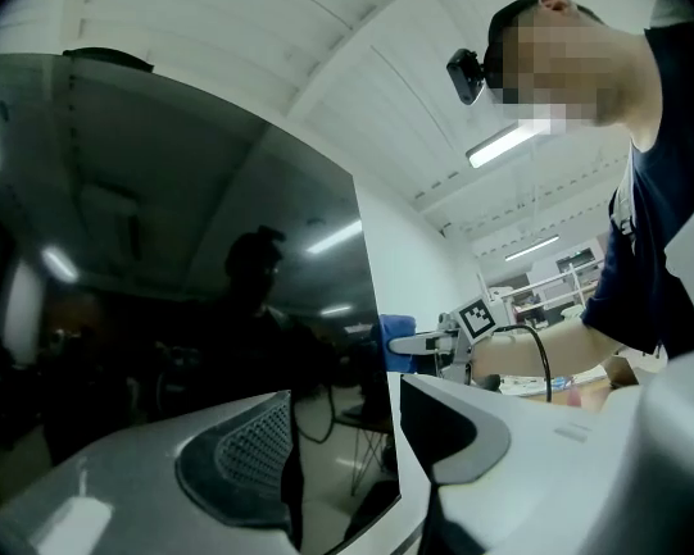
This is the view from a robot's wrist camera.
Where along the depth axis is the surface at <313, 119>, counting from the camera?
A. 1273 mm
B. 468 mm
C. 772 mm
A

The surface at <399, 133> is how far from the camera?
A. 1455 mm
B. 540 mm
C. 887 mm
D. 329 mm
A

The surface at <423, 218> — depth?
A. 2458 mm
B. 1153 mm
A

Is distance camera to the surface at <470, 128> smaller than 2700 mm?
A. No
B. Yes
B

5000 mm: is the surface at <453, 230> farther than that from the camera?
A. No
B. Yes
A

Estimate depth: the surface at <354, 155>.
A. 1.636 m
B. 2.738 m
A

